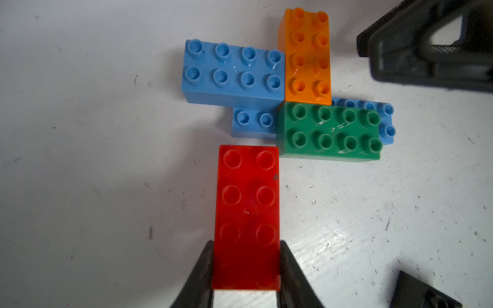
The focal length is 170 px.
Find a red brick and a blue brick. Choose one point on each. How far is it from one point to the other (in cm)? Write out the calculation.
Red brick: pixel (248, 202), depth ≈ 8.3 cm
Blue brick: pixel (231, 71), depth ≈ 10.7 cm
Offset across the image ≈ 7.0 cm
Depth offset = 10.7 - 8.3 = 2.4 cm
Distance = √(offset across the image² + depth offset²) = √(7.0² + 2.4²) = 7.4 cm
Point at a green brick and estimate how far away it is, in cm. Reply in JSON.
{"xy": [331, 130], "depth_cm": 10.8}
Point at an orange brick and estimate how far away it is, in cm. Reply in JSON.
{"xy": [307, 56], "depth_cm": 11.3}
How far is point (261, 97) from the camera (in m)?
0.106
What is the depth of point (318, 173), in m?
0.143
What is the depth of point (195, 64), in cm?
10.5
